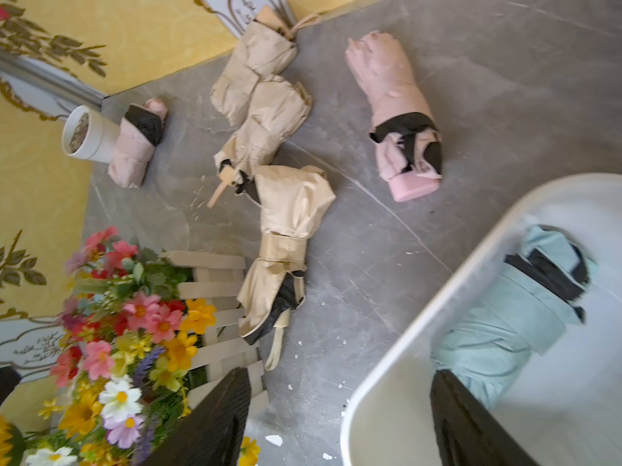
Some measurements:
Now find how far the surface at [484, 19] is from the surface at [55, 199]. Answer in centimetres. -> ~90 centimetres
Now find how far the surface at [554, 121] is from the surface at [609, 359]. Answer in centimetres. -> ~22 centimetres
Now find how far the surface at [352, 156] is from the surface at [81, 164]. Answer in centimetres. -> ~74 centimetres
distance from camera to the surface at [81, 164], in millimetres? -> ~723 millimetres
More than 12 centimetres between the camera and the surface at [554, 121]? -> yes
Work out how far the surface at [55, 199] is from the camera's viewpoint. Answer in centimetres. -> ~68 centimetres
